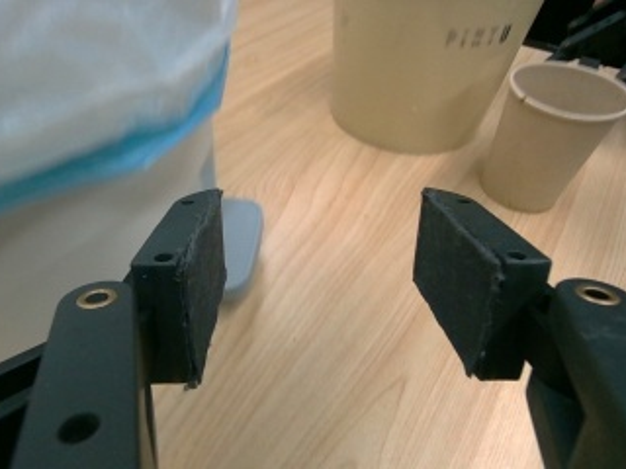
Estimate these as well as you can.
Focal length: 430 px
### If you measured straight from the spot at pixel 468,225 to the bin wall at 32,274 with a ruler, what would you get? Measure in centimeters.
Around 14.3 cm.

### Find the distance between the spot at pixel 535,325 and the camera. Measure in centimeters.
Around 7.6 cm.

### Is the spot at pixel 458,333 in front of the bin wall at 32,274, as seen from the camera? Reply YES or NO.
YES.

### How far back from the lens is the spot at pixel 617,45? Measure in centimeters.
Around 39.1 cm.

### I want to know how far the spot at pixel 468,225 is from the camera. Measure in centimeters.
Around 9.2 cm.

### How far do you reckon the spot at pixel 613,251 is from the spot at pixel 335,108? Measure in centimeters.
Around 23.4 cm.

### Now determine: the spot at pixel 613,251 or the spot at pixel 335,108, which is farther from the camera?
The spot at pixel 335,108.

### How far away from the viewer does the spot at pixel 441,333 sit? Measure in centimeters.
Around 23.8 cm.

